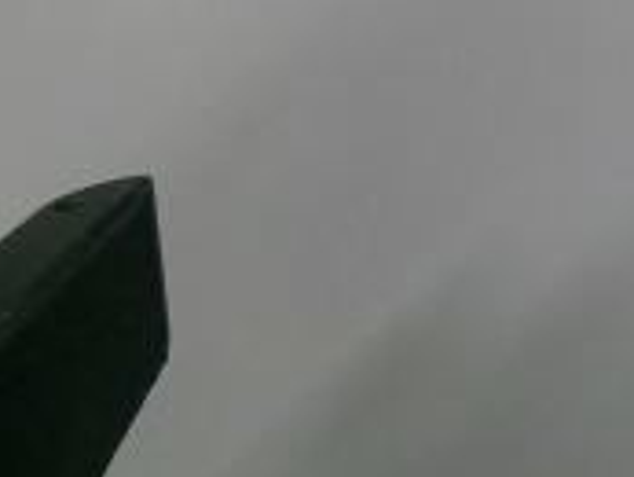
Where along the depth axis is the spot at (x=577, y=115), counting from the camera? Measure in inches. 5.7 in
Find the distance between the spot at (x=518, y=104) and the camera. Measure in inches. 5.9 in
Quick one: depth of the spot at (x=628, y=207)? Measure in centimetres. 13.6 cm
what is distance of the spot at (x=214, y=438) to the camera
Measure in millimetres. 146 mm
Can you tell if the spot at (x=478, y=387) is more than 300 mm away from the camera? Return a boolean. False
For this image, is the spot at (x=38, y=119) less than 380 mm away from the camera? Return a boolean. True
